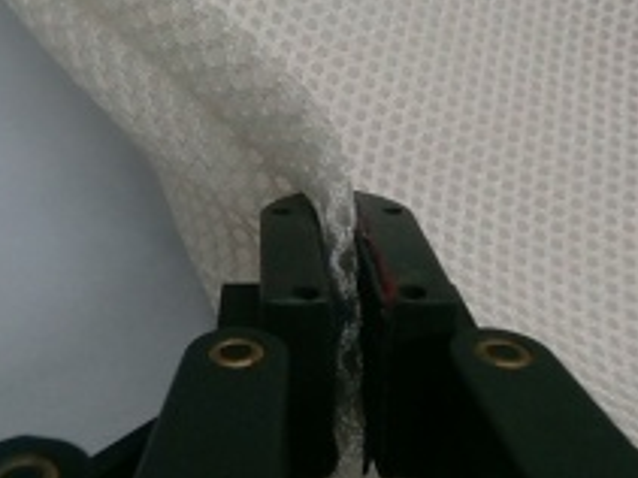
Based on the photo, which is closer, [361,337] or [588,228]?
[361,337]

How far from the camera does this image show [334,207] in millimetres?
109

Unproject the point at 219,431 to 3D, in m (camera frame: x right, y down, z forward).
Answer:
(-0.009, 0.018, 0.061)

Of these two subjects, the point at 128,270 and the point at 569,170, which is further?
the point at 569,170

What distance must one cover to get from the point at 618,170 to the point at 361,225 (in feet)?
0.349

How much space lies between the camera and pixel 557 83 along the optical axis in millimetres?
185

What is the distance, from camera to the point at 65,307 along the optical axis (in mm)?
125

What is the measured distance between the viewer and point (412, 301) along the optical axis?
0.081 m

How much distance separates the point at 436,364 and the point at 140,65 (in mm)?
84

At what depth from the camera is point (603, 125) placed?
0.184m

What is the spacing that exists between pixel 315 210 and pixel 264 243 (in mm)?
21

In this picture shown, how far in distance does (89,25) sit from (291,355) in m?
0.086

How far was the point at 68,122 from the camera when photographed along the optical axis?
0.142 m

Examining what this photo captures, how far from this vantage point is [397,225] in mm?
102

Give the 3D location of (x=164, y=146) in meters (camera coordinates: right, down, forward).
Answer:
(-0.030, -0.018, 0.125)

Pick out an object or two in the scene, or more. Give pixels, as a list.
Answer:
- cream mesh laundry bag (560, 77)

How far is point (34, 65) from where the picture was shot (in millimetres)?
147

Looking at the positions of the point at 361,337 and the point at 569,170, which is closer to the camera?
the point at 361,337
